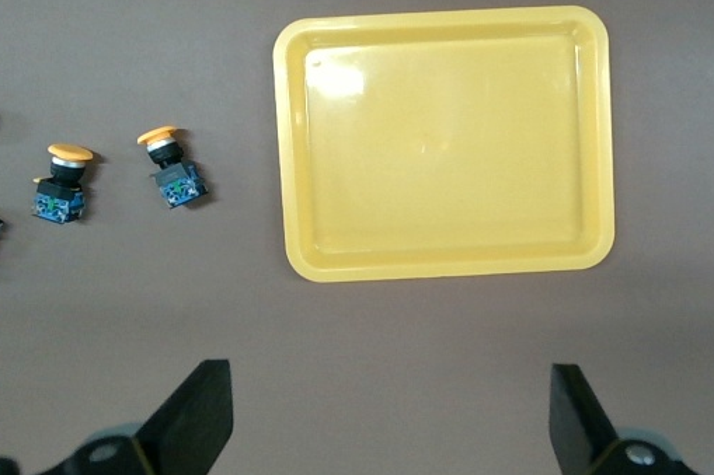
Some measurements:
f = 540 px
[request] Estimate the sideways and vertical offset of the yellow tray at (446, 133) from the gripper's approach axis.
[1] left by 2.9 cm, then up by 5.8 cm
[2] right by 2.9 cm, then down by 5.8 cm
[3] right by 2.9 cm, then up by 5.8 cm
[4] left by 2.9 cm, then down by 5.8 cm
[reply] [3] right by 2.9 cm, then up by 5.8 cm
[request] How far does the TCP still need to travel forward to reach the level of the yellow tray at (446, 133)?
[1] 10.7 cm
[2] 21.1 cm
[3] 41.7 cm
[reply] [3] 41.7 cm
